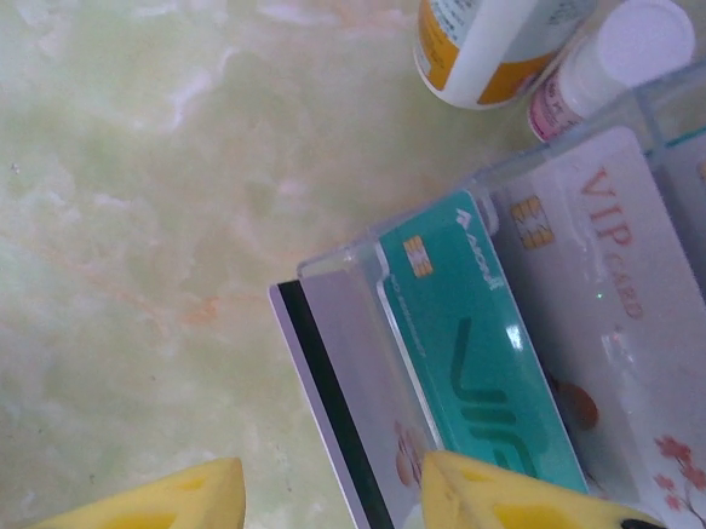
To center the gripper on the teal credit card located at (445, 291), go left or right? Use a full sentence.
To bring the tool in line with the teal credit card located at (445, 291), nudge it right.
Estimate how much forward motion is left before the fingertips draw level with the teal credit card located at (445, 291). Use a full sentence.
The approach-axis offset between the TCP and the teal credit card located at (445, 291) is 4.6 centimeters.
